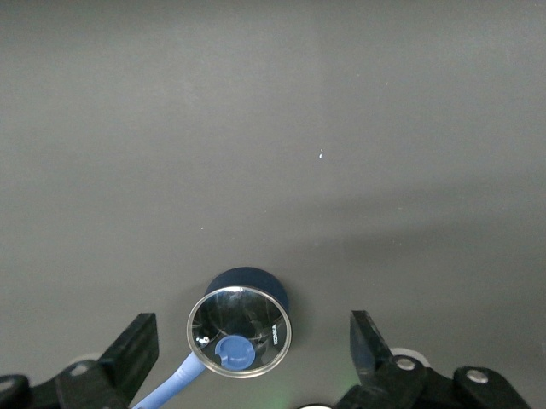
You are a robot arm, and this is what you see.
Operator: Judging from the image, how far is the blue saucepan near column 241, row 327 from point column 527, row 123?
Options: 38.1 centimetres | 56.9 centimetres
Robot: 56.9 centimetres
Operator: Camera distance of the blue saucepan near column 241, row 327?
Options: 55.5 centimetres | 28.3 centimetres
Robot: 55.5 centimetres
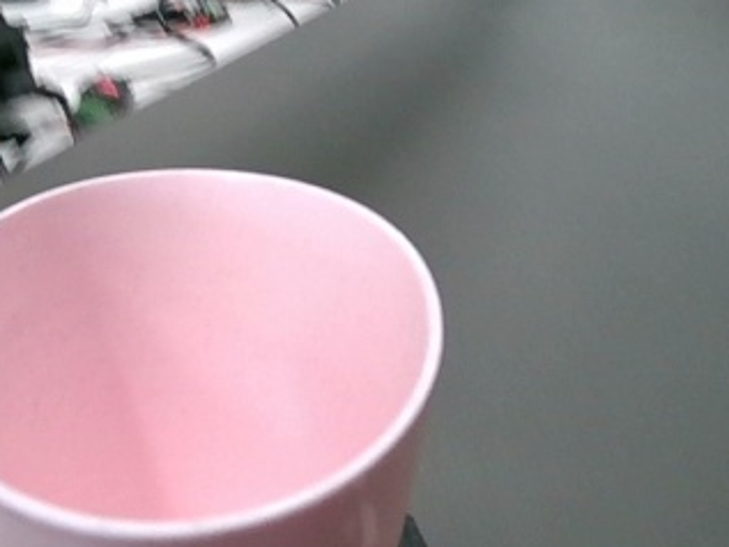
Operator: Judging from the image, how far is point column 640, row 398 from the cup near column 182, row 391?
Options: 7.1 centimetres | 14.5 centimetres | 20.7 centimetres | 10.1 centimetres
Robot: 20.7 centimetres
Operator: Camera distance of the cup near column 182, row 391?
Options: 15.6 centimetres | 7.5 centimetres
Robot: 15.6 centimetres
